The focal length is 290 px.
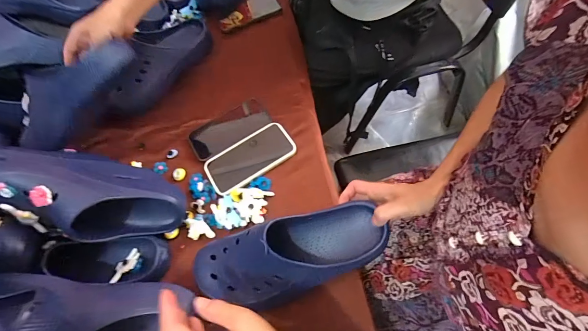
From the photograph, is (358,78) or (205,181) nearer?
(205,181)

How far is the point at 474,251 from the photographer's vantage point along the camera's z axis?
30.1cm

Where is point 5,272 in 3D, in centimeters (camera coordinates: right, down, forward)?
(-39.7, 14.7, 40.0)

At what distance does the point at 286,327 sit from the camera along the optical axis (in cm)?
43.8

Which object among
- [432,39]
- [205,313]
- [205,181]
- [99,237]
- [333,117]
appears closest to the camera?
[205,313]

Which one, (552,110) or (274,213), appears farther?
(274,213)

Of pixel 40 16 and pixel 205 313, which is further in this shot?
pixel 40 16

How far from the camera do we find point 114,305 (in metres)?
0.382

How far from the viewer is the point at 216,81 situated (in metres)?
0.677

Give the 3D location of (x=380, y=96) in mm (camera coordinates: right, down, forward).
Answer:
(280, -222, 939)

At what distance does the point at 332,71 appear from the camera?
2.603 feet

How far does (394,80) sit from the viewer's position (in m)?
0.891

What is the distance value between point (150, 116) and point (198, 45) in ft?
0.658

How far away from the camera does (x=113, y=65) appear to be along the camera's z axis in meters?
0.465

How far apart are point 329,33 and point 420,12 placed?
23.1cm

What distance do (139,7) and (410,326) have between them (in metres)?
0.715

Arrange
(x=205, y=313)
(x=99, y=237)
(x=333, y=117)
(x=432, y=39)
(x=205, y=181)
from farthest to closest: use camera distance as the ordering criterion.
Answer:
(x=333, y=117) > (x=432, y=39) > (x=205, y=181) > (x=99, y=237) > (x=205, y=313)

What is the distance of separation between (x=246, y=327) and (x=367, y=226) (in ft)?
0.717

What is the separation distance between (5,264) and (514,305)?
0.607m

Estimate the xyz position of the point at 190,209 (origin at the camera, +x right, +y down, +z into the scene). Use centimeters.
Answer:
(-18.9, 8.0, 53.2)

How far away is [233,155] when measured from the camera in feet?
1.829

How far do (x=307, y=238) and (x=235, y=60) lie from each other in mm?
464

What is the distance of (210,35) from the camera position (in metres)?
0.704
